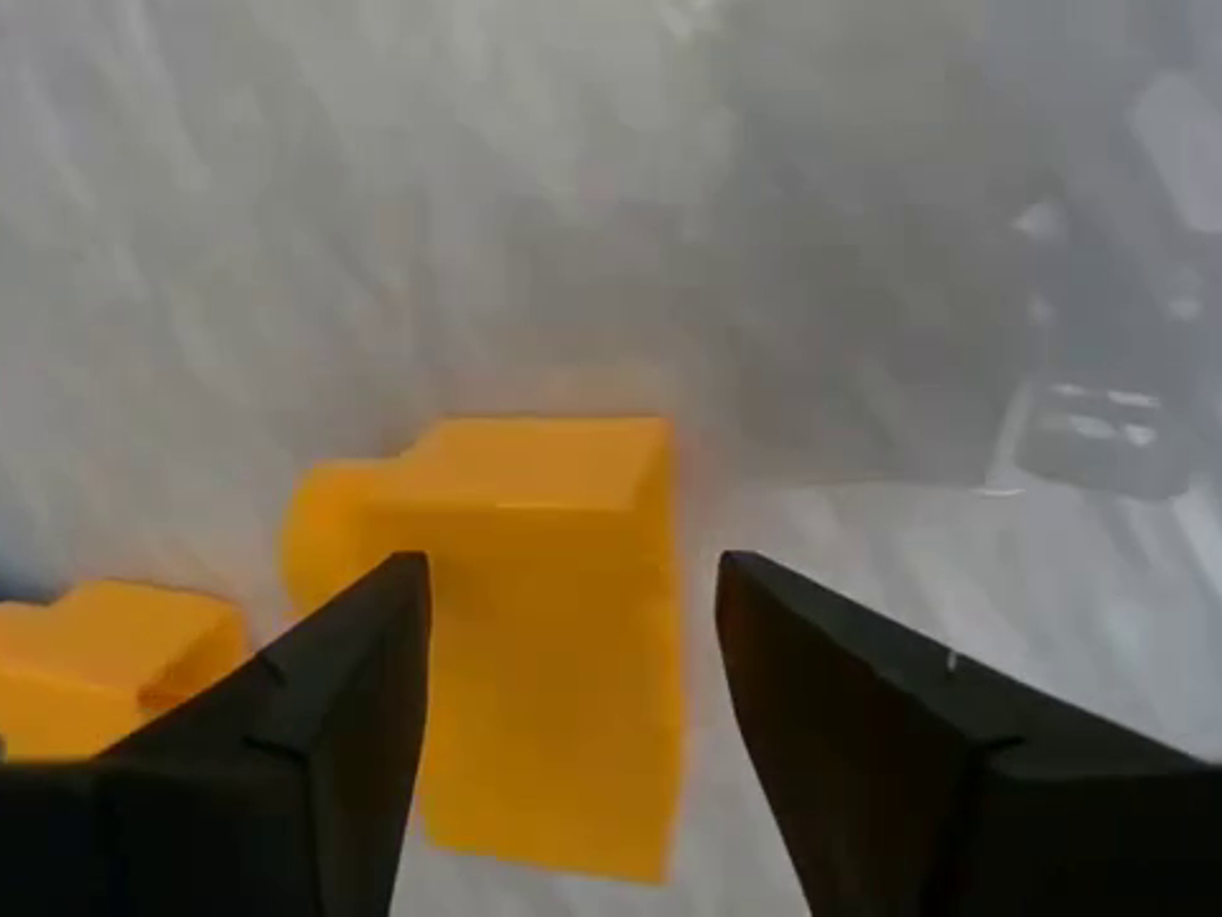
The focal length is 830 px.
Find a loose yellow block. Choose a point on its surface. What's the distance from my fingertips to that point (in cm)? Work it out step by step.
Where the fingertips would meet: at (574, 595), depth ≈ 10.9 cm
Loose yellow block: at (548, 640), depth ≈ 11.5 cm
Forward = object depth - fingertip depth = 11.5 - 10.9 = 0.6 cm
Right of the fingertips ≈ -0.3 cm
Down from the fingertips ≈ 0.7 cm
Distance = √(forward² + right² + down²) = √(0.6² + (-0.3)² + 0.7²) = 1.0 cm
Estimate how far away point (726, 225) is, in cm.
11.6
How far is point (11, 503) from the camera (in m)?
0.18
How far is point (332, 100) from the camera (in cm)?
12.8
